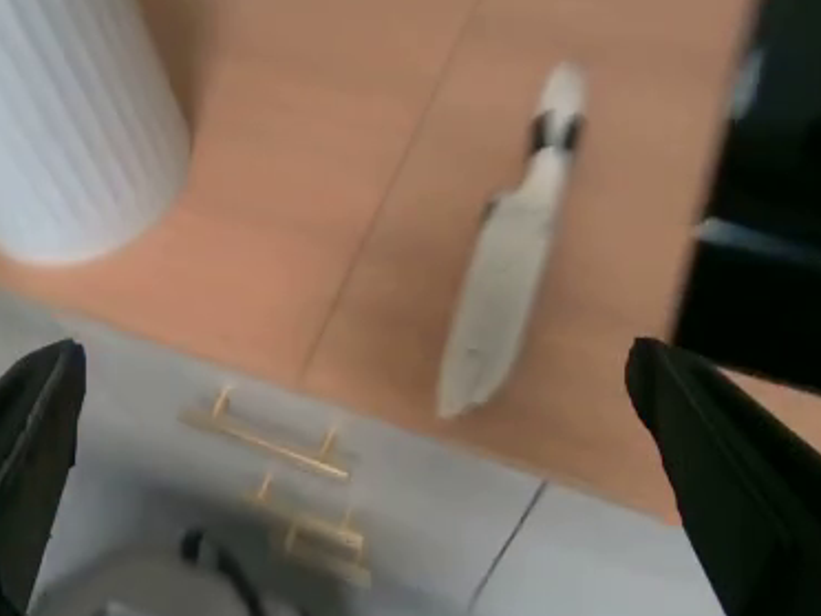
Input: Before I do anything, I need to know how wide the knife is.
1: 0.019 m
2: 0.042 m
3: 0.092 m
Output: 2
